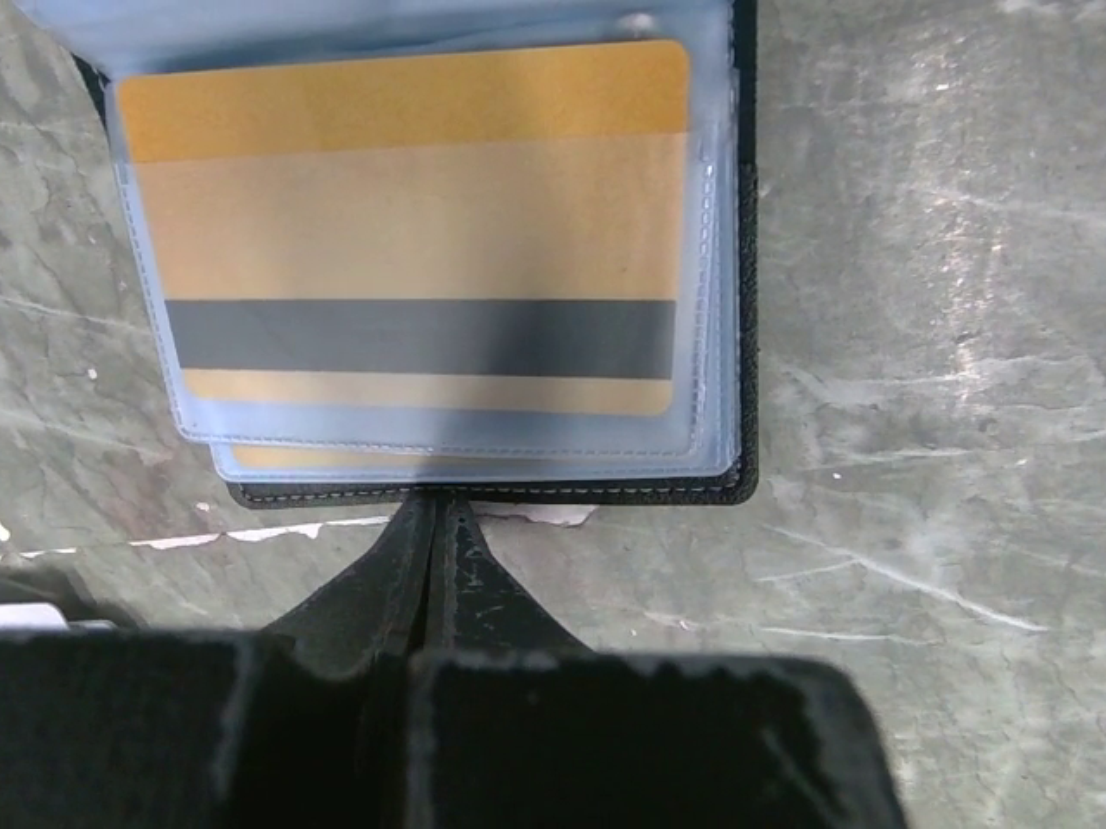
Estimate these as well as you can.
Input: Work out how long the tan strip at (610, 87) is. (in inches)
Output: approx. 3.3in
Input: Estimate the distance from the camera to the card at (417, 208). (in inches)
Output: approx. 4.4in
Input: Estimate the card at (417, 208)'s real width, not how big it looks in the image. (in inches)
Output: approx. 2.1in
